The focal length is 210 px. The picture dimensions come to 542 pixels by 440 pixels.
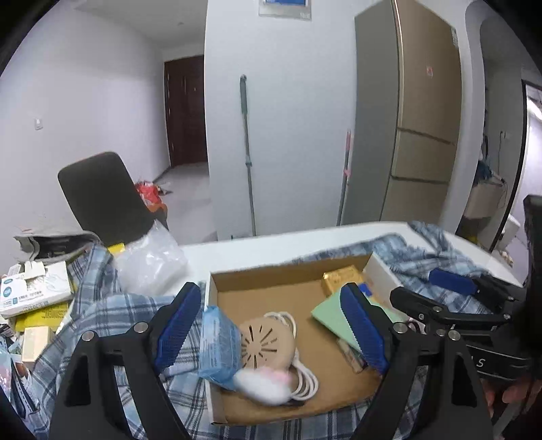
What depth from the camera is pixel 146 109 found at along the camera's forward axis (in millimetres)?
2345

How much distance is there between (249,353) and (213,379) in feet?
0.19

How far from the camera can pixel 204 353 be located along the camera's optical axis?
142mm

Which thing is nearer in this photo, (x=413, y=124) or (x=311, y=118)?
(x=413, y=124)

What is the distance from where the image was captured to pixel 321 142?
1.23 meters

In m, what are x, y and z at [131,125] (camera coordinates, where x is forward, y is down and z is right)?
(2.030, -1.358, -1.824)

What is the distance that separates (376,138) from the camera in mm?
960

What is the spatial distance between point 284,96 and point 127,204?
40.21 inches

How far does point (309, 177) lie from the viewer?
1345 mm

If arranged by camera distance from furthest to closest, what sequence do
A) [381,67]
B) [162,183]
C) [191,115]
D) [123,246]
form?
[191,115] → [162,183] → [381,67] → [123,246]

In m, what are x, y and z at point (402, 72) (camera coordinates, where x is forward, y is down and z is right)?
(0.599, -0.708, 0.600)

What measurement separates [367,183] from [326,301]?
1.09 metres

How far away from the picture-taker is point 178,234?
1.76m

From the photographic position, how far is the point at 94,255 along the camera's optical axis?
261mm

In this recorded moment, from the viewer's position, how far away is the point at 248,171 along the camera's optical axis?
1.25 meters

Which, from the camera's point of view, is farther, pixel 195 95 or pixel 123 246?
pixel 195 95

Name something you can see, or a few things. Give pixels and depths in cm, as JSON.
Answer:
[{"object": "blue pack", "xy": [217, 345], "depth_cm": 14.7}]

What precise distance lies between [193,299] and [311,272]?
0.675ft
